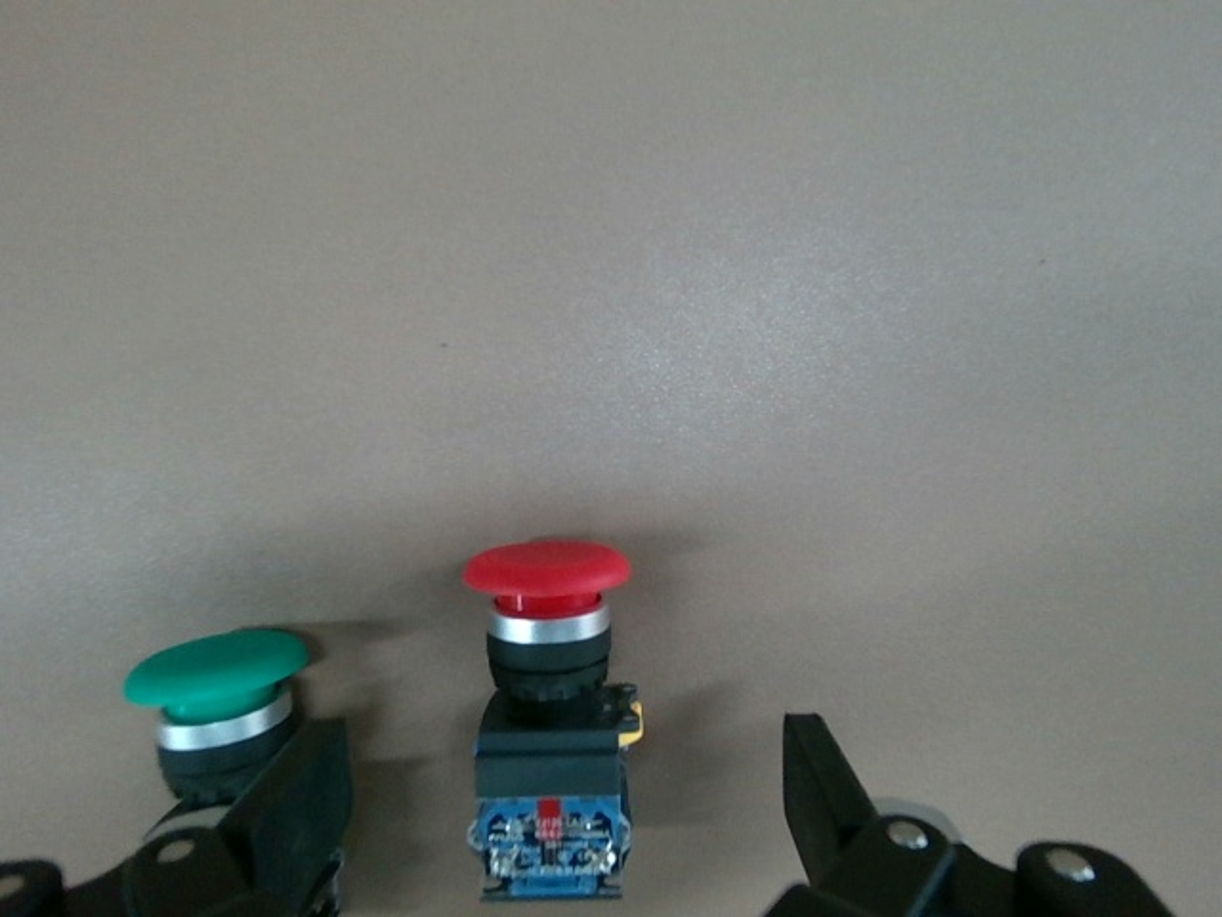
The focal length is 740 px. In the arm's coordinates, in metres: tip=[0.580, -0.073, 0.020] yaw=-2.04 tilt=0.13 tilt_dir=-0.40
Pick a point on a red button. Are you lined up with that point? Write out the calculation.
Red button: at (548, 717)
Spot straight below the gripper: (568, 718)
Gap right in the picture ~ -0.004 m
Gap up in the picture ~ 0.000 m
Picture right, in the arm's axes = (cos(yaw), sin(yaw)) = (cos(-2.04), sin(-2.04)) = (-0.452, -0.892)
Picture up, in the arm's axes = (-sin(yaw), cos(yaw)) = (0.892, -0.452)
Move = gap right * picture right + gap up * picture up = -0.004 * (-0.452, -0.892) + 0.000 * (0.892, -0.452) = (0.002, 0.004) m
Goal = tip + move = (0.580, -0.073) + (0.002, 0.004) = (0.582, -0.069) m
Length of the move = sqrt(0.002**2 + 0.004**2) = 0.004 m
Lined up (within 0.02 m)? 0.004 < 0.02, so yes
